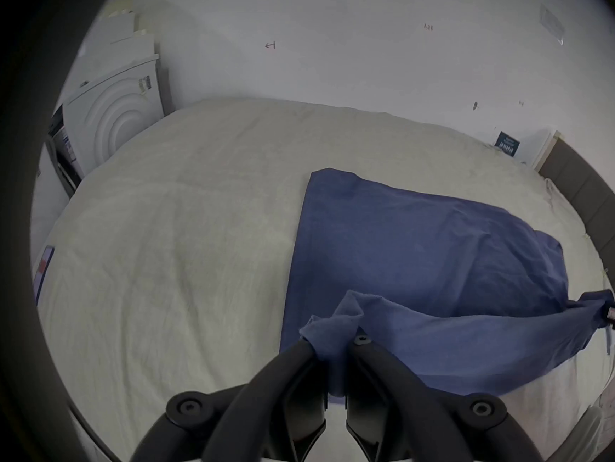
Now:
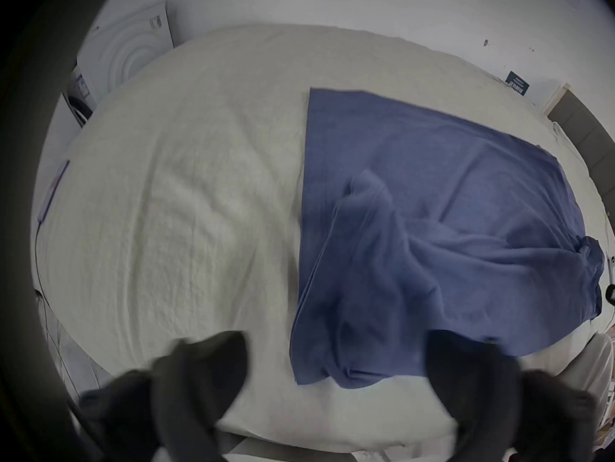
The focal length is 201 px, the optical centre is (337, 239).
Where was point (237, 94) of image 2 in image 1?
[188, 260]
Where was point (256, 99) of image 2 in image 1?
[206, 275]
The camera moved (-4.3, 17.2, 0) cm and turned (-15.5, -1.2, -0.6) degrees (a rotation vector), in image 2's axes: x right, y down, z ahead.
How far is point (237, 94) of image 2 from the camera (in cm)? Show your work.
Same point in image 1: (188, 260)
Lens distortion: too large to triangulate
Estimated depth ≈ 21.3 cm
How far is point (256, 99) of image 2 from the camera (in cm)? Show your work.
Same point in image 1: (206, 275)
Lens distortion: too large to triangulate
Estimated depth ≈ 21.2 cm
